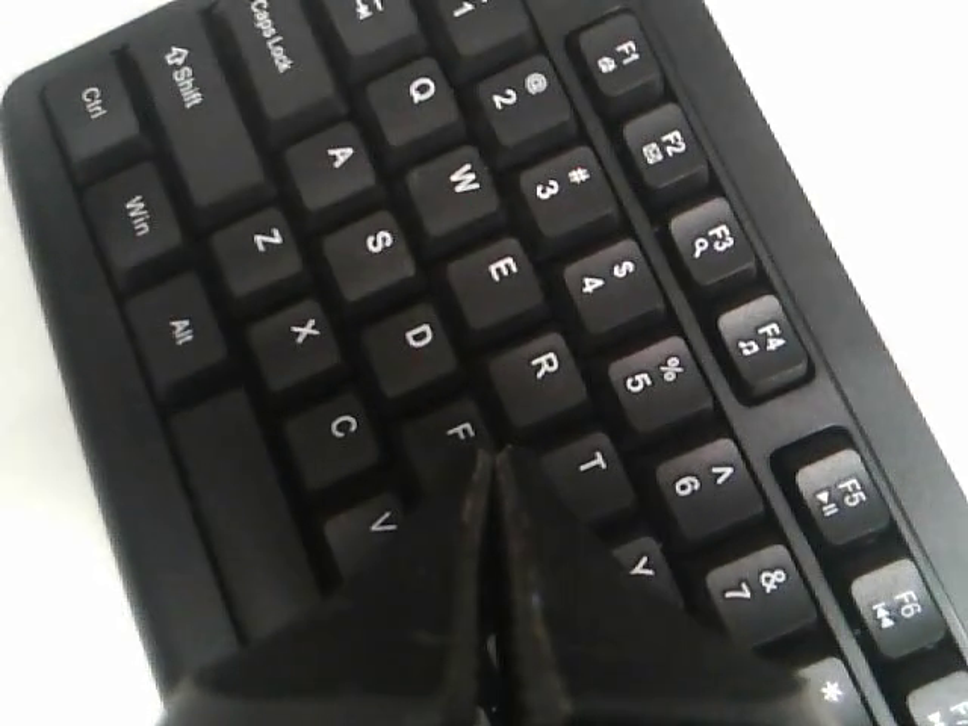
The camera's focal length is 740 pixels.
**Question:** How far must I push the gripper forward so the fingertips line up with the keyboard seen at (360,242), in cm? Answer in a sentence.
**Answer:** The approach-axis offset between the TCP and the keyboard seen at (360,242) is 3.4 cm.

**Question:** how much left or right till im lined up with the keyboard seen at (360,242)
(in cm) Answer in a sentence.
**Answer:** To line the gripper up with the keyboard seen at (360,242), it needs to move 2.4 cm to the left.

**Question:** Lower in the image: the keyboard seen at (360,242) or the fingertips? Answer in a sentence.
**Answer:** The fingertips are lower in the image.

